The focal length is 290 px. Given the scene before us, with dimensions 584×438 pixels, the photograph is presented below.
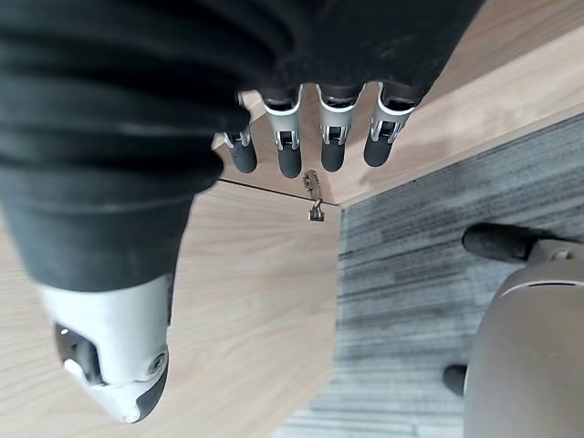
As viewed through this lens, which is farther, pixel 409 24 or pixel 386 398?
pixel 386 398

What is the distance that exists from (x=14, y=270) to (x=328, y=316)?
53.3 cm

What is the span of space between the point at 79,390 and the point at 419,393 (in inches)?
24.50

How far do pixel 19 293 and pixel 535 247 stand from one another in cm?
68.2

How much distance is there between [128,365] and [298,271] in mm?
445

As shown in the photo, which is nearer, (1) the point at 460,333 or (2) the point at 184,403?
(2) the point at 184,403

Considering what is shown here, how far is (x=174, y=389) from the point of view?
30.2cm

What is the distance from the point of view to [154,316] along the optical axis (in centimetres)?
7.0

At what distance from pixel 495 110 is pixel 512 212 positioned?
0.180 metres

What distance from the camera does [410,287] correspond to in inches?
24.19

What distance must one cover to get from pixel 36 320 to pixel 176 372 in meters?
0.144

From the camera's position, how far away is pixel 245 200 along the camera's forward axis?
39.5 cm

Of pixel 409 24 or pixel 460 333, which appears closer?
pixel 409 24

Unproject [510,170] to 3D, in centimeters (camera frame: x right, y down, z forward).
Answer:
(41.5, -11.1, 51.4)

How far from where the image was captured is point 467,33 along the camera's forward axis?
1.578ft

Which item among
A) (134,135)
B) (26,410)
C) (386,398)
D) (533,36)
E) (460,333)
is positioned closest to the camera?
(134,135)

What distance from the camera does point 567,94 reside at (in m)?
0.416

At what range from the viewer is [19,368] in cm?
20.0

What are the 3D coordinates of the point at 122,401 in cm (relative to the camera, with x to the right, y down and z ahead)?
(-4.6, 5.0, 8.5)

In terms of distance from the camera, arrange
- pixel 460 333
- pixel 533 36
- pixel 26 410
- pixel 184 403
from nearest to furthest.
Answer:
pixel 26 410, pixel 184 403, pixel 533 36, pixel 460 333

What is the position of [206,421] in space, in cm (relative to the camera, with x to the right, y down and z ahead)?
(-8.3, 22.1, 33.7)

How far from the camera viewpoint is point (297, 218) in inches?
19.95

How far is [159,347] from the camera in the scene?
79mm
